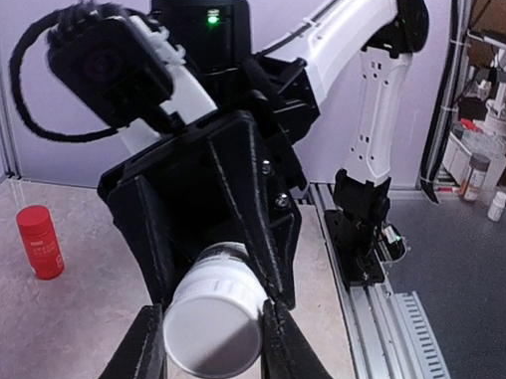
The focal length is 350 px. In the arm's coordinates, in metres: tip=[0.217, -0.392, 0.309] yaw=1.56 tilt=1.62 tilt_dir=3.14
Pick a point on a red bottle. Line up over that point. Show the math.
Red bottle: at (34, 222)
Going straight down, the gripper lands at: (211, 319)
Error right in the picture: about -0.241 m
Error up in the picture: about 0.296 m
Picture right, in the arm's axes = (cos(yaw), sin(yaw)) = (cos(1.56), sin(1.56)) = (0.011, 1.000)
Picture up, in the arm's axes = (-sin(yaw), cos(yaw)) = (-1.000, 0.011)
Move = error right * picture right + error up * picture up = -0.241 * (0.011, 1.000) + 0.296 * (-1.000, 0.011) = (-0.299, -0.238) m
New position = tip + move = (0.217, -0.392) + (-0.299, -0.238) = (-0.082, -0.630) m
Length of the move = sqrt((-0.299)^2 + (-0.238)^2) = 0.382 m
Lined up before the move (within 0.02 m)? 0.382 >= 0.02, so no
